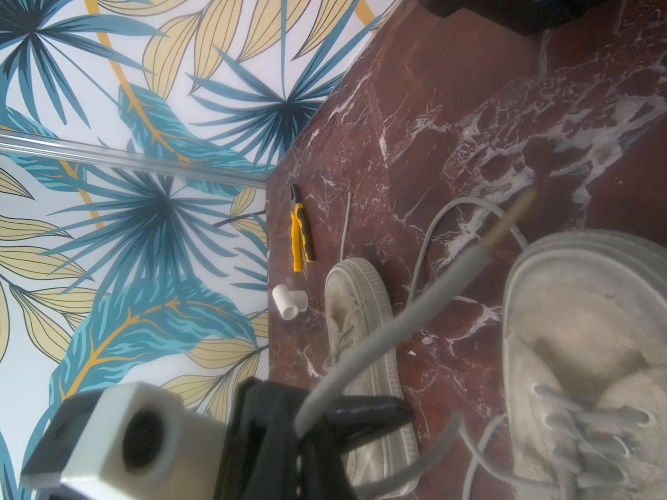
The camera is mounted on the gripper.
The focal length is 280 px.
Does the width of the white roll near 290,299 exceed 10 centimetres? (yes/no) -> No.
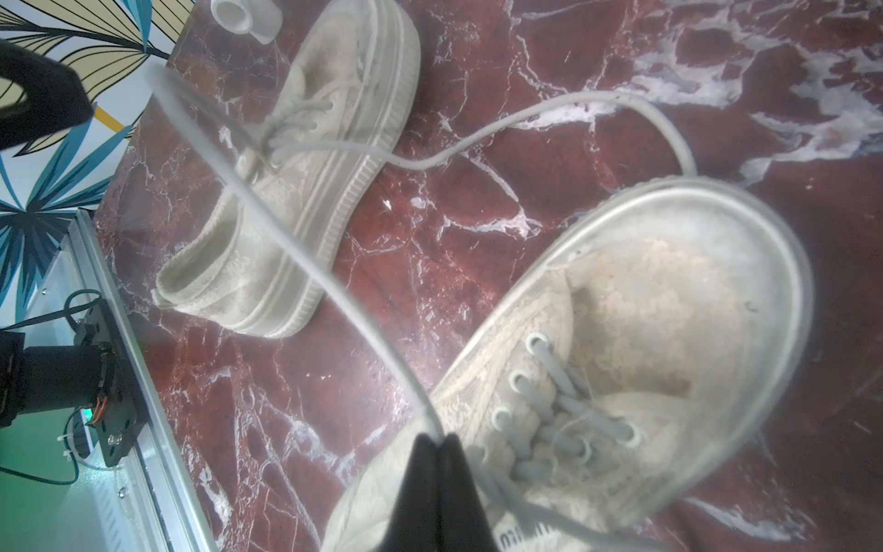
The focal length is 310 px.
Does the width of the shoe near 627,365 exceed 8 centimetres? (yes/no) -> Yes.
